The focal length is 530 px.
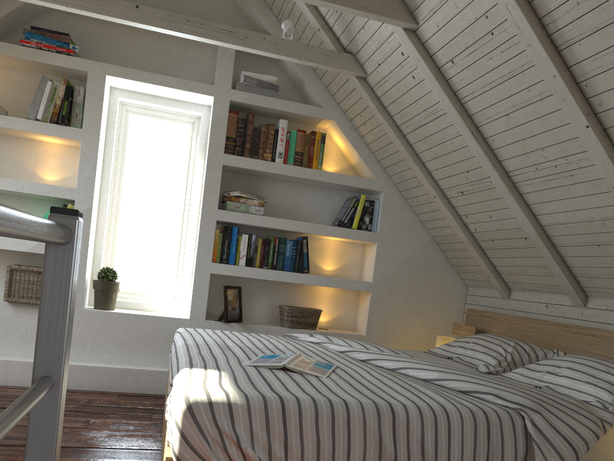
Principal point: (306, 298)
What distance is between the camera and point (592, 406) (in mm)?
1731

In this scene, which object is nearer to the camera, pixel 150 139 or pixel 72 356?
pixel 72 356

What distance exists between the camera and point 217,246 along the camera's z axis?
3214 millimetres

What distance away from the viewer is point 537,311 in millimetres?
2889

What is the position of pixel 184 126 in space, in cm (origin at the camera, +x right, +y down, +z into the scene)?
(-80, -112, 343)

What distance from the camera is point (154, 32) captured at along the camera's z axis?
10.4 feet

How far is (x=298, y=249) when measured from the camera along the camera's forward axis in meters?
3.32

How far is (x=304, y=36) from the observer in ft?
9.98

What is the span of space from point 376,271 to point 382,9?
1.63m

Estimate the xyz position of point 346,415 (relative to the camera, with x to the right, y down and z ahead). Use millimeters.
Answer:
(110, 320, 1451)

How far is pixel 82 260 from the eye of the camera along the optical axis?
2.99 m

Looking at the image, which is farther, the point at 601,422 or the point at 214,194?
the point at 214,194

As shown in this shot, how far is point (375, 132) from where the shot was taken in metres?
3.15

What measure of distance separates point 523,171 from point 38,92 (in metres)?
2.56

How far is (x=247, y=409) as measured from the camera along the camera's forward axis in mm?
1382

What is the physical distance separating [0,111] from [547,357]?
3.12 meters

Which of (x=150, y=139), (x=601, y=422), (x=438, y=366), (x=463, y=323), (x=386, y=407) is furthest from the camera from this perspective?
(x=463, y=323)

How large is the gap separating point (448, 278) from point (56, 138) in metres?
2.56

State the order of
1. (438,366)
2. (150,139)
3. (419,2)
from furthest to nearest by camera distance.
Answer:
(150,139) > (419,2) > (438,366)

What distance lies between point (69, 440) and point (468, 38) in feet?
7.38

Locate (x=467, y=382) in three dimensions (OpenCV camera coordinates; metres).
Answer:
(0.55, 0.28, 1.80)

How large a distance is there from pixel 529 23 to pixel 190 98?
6.82 ft

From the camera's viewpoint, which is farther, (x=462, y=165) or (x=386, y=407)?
(x=462, y=165)
